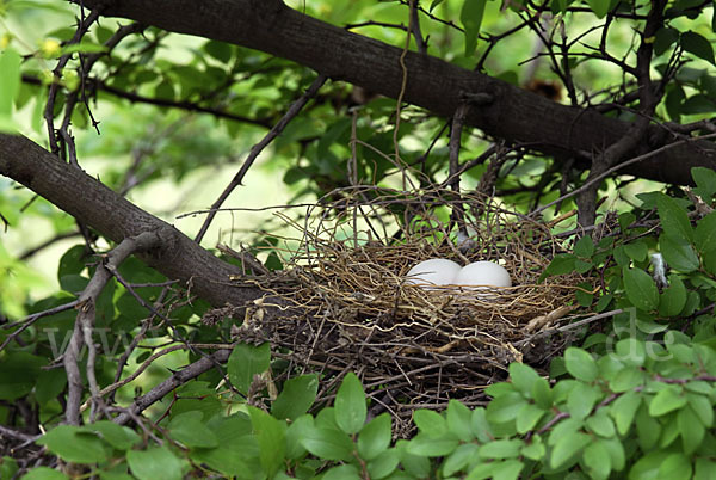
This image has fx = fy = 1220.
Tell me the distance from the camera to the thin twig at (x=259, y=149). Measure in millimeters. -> 778 mm.
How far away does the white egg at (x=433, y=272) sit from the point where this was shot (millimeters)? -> 770 mm.
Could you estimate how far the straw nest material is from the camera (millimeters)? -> 710 mm.
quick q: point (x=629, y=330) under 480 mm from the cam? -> No.
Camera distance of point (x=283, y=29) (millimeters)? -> 803 mm.
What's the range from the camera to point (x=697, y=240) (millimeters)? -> 614 mm.
